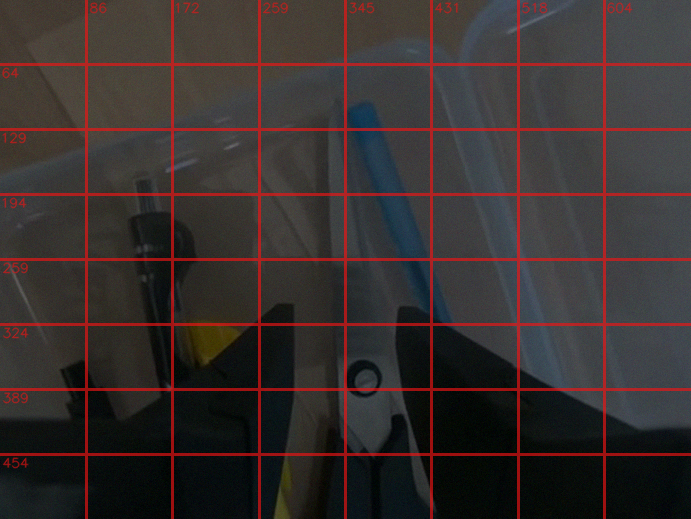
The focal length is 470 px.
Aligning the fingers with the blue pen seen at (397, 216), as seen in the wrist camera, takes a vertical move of 1.8 centimeters up.
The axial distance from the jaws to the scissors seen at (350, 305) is 3.1 centimeters.
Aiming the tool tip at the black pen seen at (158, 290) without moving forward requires 4.9 centimeters left and 0.5 centimeters up.
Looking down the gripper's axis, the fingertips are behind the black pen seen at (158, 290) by 1.7 centimeters.
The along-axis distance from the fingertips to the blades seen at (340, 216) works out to 3.9 centimeters.
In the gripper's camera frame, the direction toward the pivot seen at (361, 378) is down.
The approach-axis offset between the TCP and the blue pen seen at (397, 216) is 4.3 centimeters.
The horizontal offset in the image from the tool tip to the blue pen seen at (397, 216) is 1.9 centimeters right.
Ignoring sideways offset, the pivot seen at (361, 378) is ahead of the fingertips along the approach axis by 2.4 centimeters.
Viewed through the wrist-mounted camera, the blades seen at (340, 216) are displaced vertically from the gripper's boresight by 1.9 centimeters up.
